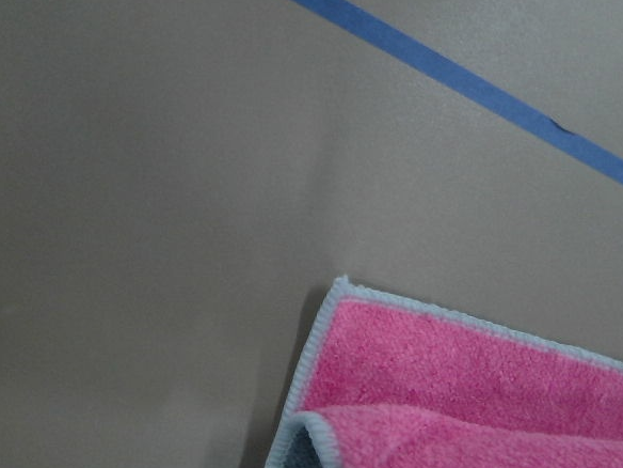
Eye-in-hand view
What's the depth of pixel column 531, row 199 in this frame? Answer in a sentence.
In camera coordinates, pixel column 531, row 199 has a depth of 20.7 cm.
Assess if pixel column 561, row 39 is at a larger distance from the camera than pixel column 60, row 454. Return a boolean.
True
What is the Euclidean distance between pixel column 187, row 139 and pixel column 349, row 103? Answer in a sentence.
Taking depth into account, pixel column 187, row 139 and pixel column 349, row 103 are 6.2 cm apart.
